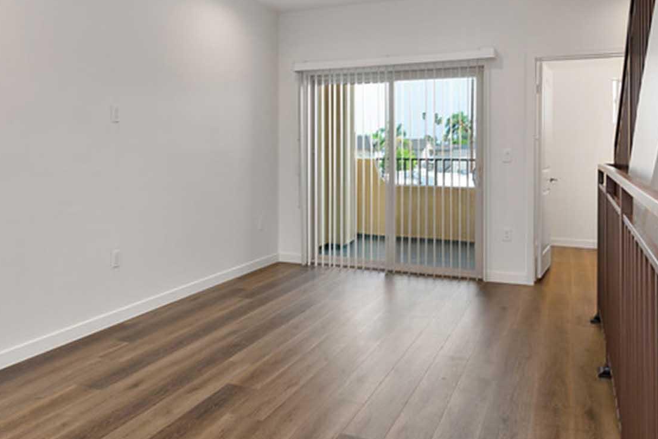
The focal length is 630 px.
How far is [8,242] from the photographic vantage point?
3.17m

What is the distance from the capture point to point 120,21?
3859 mm

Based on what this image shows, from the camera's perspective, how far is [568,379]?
3.37 meters

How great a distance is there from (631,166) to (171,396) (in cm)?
219

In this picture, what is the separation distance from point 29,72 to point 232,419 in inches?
82.3

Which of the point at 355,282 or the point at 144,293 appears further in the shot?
the point at 355,282

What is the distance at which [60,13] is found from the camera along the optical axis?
3.39 meters

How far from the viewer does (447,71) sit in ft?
18.3

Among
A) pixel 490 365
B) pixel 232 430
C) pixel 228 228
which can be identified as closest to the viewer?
pixel 232 430

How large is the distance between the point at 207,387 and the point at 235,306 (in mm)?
1495

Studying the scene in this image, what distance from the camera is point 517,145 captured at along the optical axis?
5464mm

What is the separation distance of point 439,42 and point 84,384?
13.3 feet

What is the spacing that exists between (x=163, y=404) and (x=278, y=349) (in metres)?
0.90

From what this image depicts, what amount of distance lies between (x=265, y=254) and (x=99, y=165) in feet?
8.13

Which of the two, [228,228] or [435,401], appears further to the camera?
[228,228]

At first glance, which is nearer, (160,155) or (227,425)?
(227,425)

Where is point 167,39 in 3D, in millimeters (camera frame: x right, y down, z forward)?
(-1181, -1304, 4344)

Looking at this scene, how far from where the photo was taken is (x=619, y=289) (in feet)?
8.73

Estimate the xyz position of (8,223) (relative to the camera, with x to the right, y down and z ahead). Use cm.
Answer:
(-170, 2, 317)

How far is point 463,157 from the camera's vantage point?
5.63m

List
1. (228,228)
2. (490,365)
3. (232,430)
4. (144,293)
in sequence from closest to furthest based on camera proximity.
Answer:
(232,430)
(490,365)
(144,293)
(228,228)

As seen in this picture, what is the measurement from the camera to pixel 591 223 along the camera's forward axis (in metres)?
7.64

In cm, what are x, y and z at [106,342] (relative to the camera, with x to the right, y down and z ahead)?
(-133, 71, 368)
